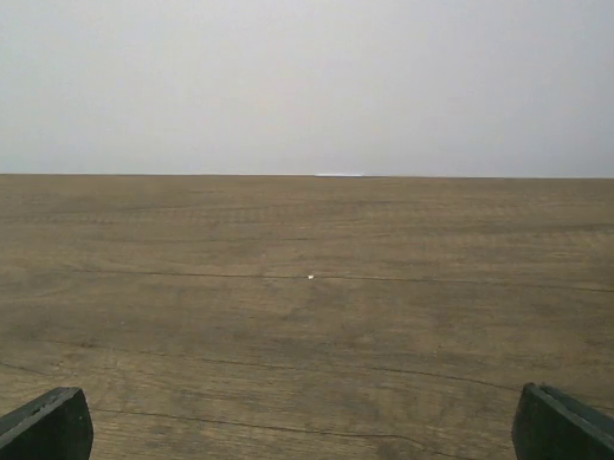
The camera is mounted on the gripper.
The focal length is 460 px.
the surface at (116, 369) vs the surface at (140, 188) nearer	surface at (116, 369)
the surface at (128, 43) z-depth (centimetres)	45
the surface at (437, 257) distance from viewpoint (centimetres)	35
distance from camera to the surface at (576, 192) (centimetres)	43
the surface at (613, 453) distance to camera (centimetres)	7
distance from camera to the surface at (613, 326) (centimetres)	28
